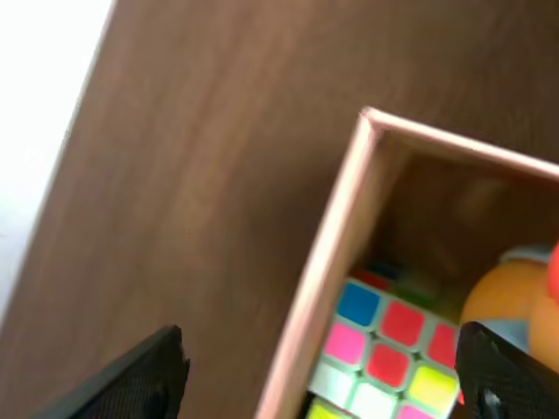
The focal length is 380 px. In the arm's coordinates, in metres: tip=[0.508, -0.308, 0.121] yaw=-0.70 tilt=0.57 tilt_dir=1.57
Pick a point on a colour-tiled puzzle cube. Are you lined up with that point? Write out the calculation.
Colour-tiled puzzle cube: at (384, 374)
Where the gripper would land: (382, 288)
Gap right in the image ≈ 0.003 m
Gap up in the image ≈ -0.036 m
Image right, in the arm's axes = (cos(yaw), sin(yaw)) = (cos(-0.70), sin(-0.70)) = (0.765, -0.644)
Image up, in the arm's axes = (-sin(yaw), cos(yaw)) = (0.644, 0.765)
Move = gap right · image right + gap up · image up = 0.003 · (0.765, -0.644) + (-0.036) · (0.644, 0.765) = (-0.021, -0.029) m
Target = tip + move = (0.508, -0.308) + (-0.021, -0.029) = (0.487, -0.337) m
Length of the move = √((-0.021)² + (-0.029)²) = 0.036 m
Lined up (within 0.02 m)? 0.036 ≥ 0.02, so no
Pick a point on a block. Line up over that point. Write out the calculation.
Block: at (359, 303)
Where the gripper would land: (382, 288)
Gap right in the image ≈ -0.008 m
Gap up in the image ≈ -0.007 m
Image right, in the arm's axes = (cos(yaw), sin(yaw)) = (cos(-0.70), sin(-0.70)) = (0.765, -0.644)
Image up, in the arm's axes = (-sin(yaw), cos(yaw)) = (0.644, 0.765)
Move = gap right · image right + gap up · image up = -0.008 · (0.765, -0.644) + (-0.007) · (0.644, 0.765) = (-0.011, 0.000) m
Target = tip + move = (0.508, -0.308) + (-0.011, 0.000) = (0.497, -0.308) m
Length of the move = √((-0.011)² + 0.000²) = 0.011 m
Lined up before moving (within 0.02 m)? 0.011 < 0.02, so yes
